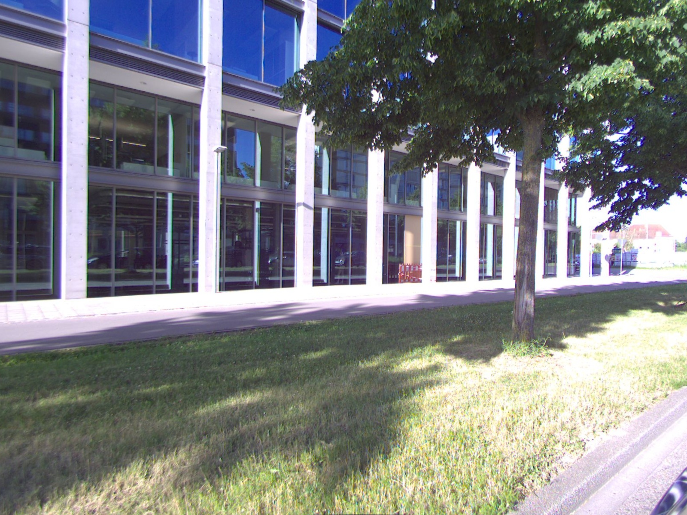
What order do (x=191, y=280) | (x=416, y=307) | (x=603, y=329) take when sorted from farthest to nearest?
(x=191, y=280) > (x=416, y=307) > (x=603, y=329)

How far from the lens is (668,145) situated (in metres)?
11.2

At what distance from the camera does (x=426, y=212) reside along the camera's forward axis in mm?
21209

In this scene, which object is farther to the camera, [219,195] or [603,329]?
[219,195]

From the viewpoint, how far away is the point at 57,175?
13149 millimetres

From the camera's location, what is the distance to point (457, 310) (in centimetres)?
1068

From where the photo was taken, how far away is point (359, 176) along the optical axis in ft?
71.8

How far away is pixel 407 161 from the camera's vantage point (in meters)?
8.07

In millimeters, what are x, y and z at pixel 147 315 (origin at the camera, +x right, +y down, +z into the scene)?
(-4258, 1210, 9511)

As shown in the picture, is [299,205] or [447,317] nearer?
[447,317]

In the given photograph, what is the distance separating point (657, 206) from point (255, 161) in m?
15.1

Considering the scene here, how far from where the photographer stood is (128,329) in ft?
26.2

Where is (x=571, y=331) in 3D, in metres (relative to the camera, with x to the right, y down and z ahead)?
(4.39, 1.36, 8.05)

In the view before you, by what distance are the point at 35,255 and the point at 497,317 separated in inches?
518

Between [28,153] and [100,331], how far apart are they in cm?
837

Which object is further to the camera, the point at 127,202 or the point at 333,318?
the point at 127,202

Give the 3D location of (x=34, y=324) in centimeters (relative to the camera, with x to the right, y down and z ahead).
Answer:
(-583, 122, 833)

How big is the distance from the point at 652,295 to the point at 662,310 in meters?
4.66

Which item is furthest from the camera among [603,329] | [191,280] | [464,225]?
[464,225]

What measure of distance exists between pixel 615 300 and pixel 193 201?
15037 millimetres

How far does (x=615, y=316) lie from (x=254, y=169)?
13.3 meters

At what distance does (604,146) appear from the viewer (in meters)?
13.7

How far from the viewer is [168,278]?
1721cm
